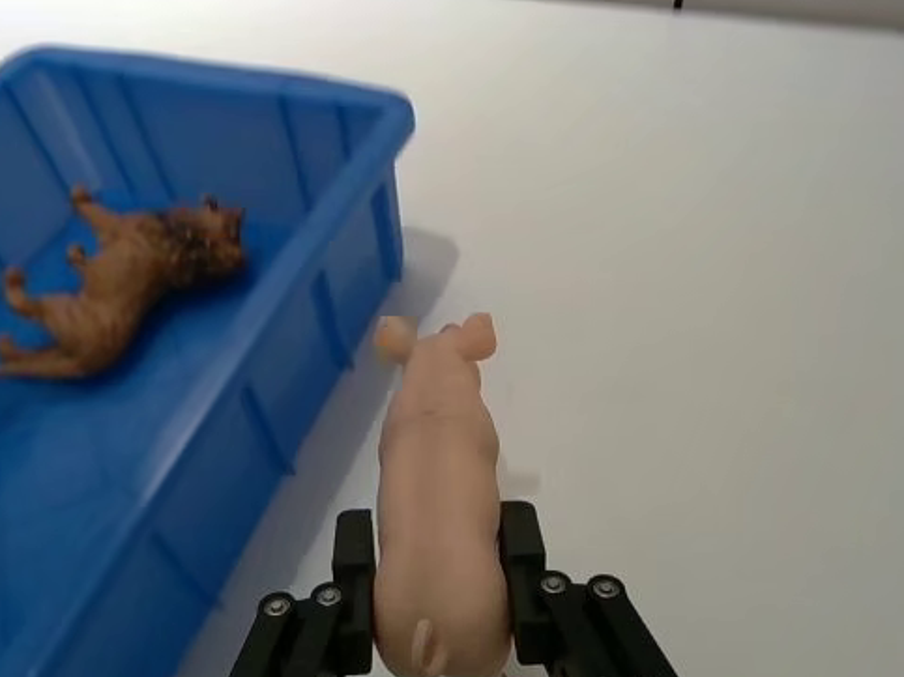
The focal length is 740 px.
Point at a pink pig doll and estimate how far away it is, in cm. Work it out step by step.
Location: (442, 498)
Endpoints: (376, 500), (498, 495)
Size in the image = sqrt((498 - 376)^2 + (500 - 495)^2) = 122 px
Physical size: about 2.7 cm
Distance = focal length * physical size / size in the image = 740 * 2.7 / 122 = 16.4 cm
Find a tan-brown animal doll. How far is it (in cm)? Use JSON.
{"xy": [120, 281], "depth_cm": 27.0}
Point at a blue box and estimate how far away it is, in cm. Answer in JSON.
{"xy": [268, 403], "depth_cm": 21.8}
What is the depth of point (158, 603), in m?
0.186
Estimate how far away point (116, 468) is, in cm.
25.1
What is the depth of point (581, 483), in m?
0.234
